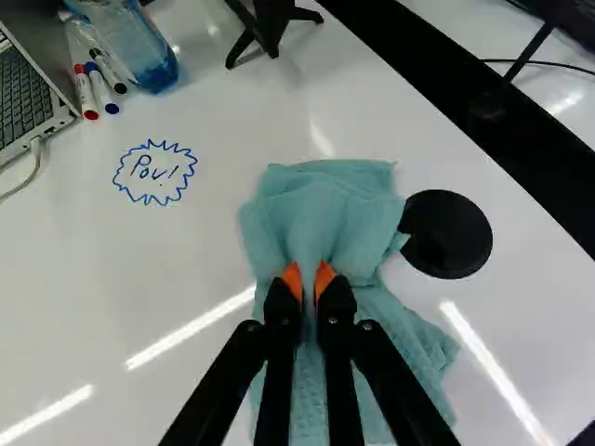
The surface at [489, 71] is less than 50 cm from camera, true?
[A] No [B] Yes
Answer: B
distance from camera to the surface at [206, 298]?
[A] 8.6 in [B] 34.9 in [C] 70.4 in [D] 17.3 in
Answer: A
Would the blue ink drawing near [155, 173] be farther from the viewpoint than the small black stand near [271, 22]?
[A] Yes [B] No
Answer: A
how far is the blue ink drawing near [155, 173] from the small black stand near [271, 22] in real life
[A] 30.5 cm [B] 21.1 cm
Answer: B
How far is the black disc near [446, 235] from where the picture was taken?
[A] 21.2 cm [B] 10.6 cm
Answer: A
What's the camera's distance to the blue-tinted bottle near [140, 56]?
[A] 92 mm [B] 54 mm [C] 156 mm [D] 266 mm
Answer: D
